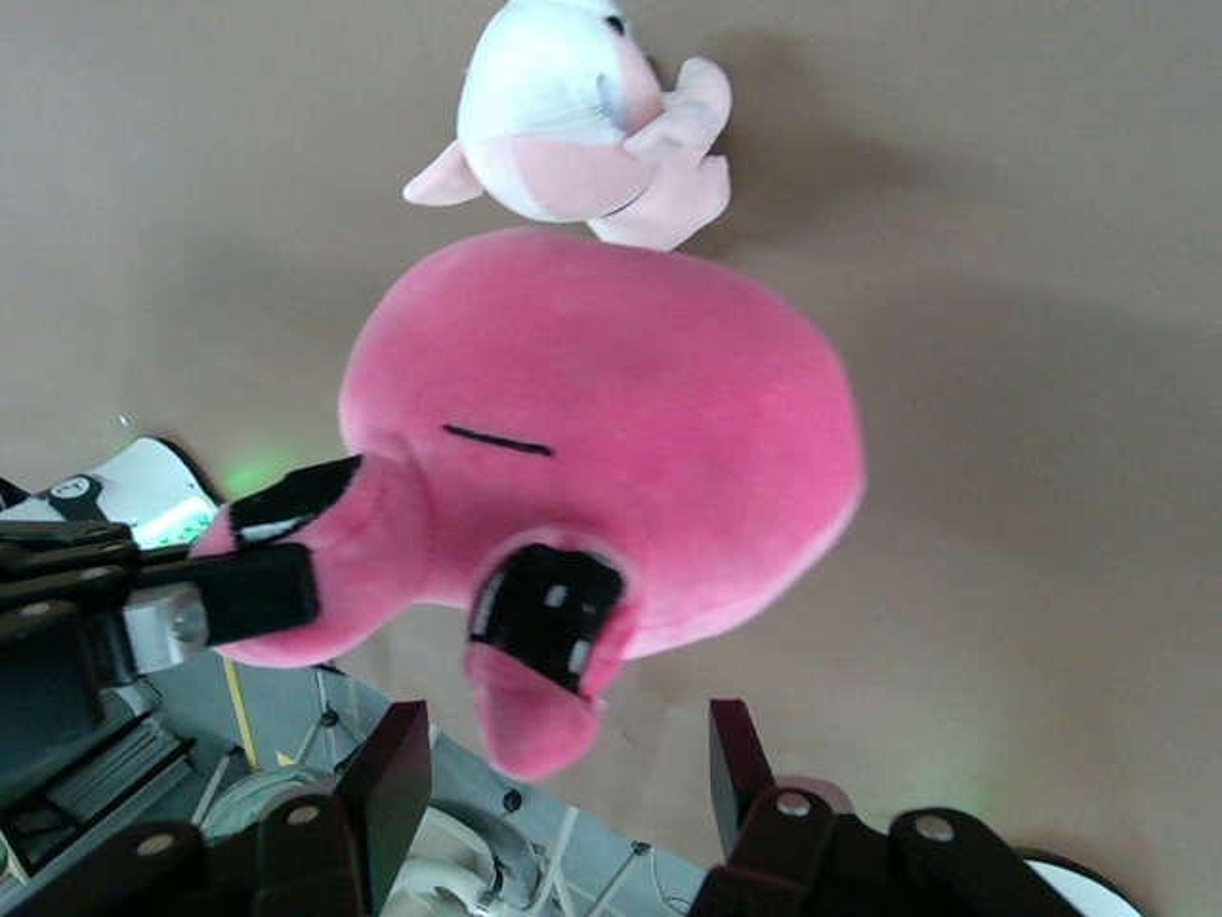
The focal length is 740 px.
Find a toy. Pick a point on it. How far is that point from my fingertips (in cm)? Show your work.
Where the fingertips would meet: pixel (566, 730), depth ≈ 16.4 cm
Toy: pixel (600, 438), depth ≈ 21.7 cm
Ahead = object depth - fingertip depth = 21.7 - 16.4 = 5.3 cm
Right of the fingertips ≈ 0.6 cm
Down from the fingertips ≈ -6.7 cm
Total distance = sqrt(ahead^2 + right^2 + down^2) = sqrt(5.3^2 + 0.6^2 + (-6.7)^2) = 8.6 cm
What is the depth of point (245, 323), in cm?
76.9
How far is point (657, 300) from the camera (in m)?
0.23
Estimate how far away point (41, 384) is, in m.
1.05
